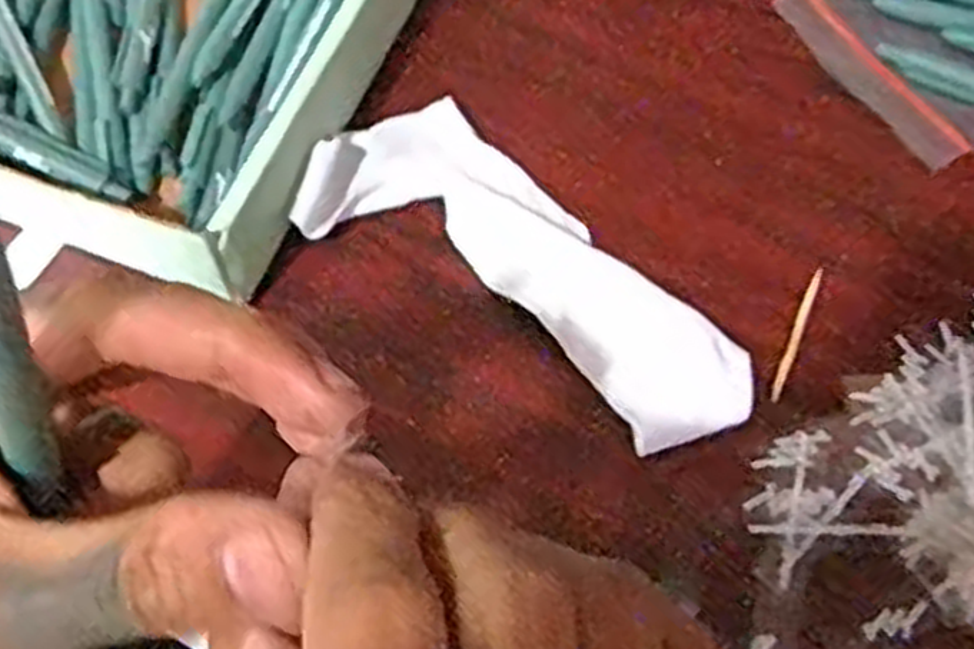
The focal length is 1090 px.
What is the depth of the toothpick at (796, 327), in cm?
40.7
